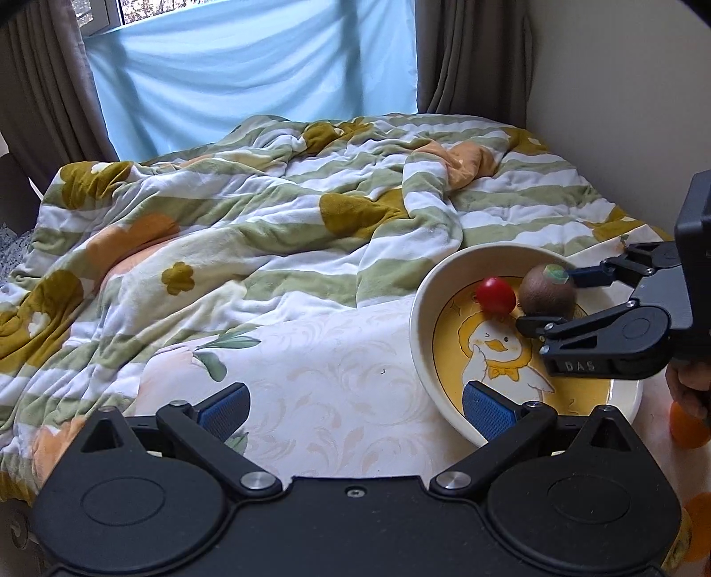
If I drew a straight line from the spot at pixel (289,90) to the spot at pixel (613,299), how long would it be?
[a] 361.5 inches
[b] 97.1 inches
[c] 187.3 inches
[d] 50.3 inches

[d] 50.3 inches

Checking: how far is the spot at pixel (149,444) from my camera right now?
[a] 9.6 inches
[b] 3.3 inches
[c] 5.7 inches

[b] 3.3 inches

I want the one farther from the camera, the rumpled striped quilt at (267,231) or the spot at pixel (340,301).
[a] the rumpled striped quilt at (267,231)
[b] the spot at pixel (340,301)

[a] the rumpled striped quilt at (267,231)

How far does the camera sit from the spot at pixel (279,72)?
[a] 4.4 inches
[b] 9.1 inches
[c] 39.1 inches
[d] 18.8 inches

[c] 39.1 inches

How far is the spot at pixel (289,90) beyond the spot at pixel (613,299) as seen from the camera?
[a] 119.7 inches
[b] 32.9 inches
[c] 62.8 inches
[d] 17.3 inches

[b] 32.9 inches

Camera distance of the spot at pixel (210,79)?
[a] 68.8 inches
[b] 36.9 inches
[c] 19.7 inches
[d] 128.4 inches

[b] 36.9 inches

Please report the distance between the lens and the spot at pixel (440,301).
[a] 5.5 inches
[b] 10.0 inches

[b] 10.0 inches

